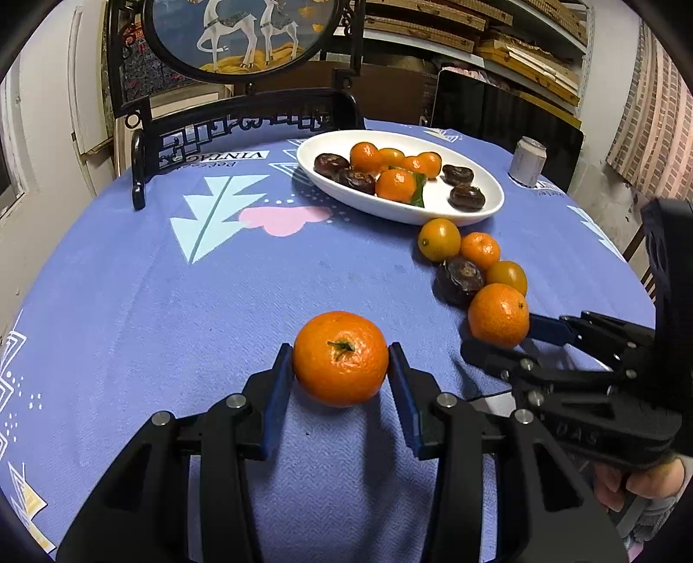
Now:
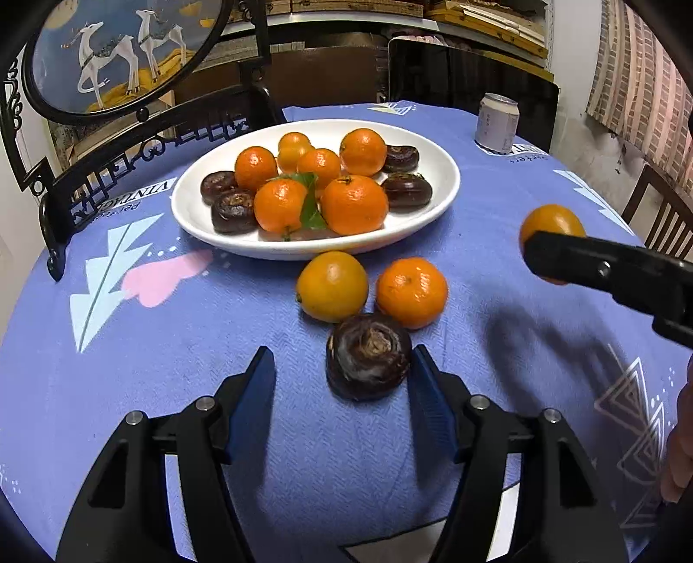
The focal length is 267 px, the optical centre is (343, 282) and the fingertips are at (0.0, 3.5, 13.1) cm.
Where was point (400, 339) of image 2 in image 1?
[480, 272]
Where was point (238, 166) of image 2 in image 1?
[354, 153]
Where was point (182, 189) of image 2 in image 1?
[300, 159]
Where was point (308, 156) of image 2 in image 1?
[406, 160]
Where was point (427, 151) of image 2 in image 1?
[479, 174]
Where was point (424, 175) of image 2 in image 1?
[480, 189]
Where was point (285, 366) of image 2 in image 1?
[406, 284]
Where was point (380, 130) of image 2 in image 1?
[441, 152]
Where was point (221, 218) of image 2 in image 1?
[349, 185]
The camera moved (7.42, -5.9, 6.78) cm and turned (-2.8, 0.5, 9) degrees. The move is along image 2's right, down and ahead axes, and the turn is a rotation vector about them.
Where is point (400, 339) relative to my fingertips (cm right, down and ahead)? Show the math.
In image 1: (480, 272)
Lens distortion: too large to triangulate
Depth ~ 11.7 cm
Right of the camera = (x - centre x) * depth / focal length = (400 - 343) * 11.7 / 267 = 2.5 cm
Down from the camera = (y - centre y) * depth / focal length = (339 - 282) * 11.7 / 267 = 2.5 cm
From the fingertips = (right, down, depth) - fingertips = (2.5, 2.5, 11.7) - (0.0, 3.5, 13.1) = (2.5, -1.0, -1.4) cm
Would the fingertips close on that exact spot? maybe
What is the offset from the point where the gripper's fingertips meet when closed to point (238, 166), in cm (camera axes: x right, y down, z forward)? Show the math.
In image 1: (354, 153)
Lens distortion: too large to triangulate
Depth ~ 18.9 cm
Right of the camera ~ -8.5 cm
Down from the camera ~ -9.4 cm
From the fingertips = (right, down, depth) - fingertips = (-8.5, -9.4, 18.9) - (0.0, 3.5, 13.1) = (-8.5, -12.9, 5.8) cm
Would the fingertips close on that exact spot? no
